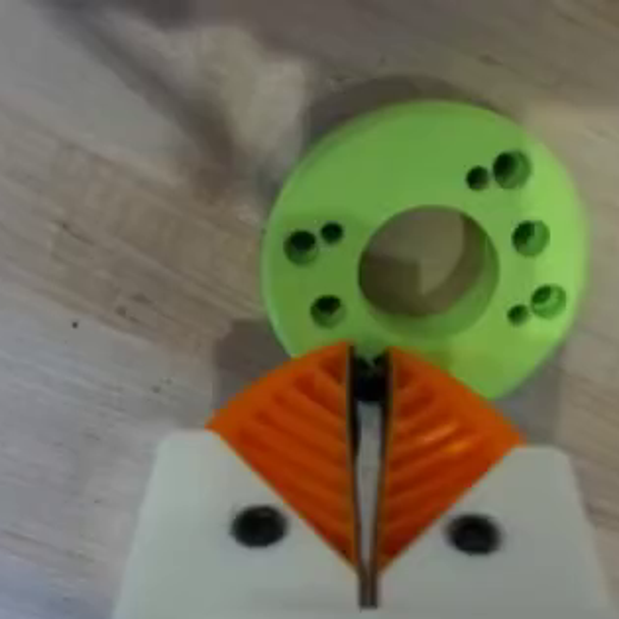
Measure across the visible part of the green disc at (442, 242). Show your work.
Actual size ≈ 8.8 cm
Edges: (274, 207), (585, 273)
Apparent size = √((585 − 274)² + (273 − 207)²) = 318 px
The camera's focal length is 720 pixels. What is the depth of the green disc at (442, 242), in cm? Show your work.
Depth = focal length × actual size / apparent size = 720 × 8.8 / 318 = 19.9 cm
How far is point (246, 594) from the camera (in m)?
0.119
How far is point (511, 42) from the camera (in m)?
0.196
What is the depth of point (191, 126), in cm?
19.6
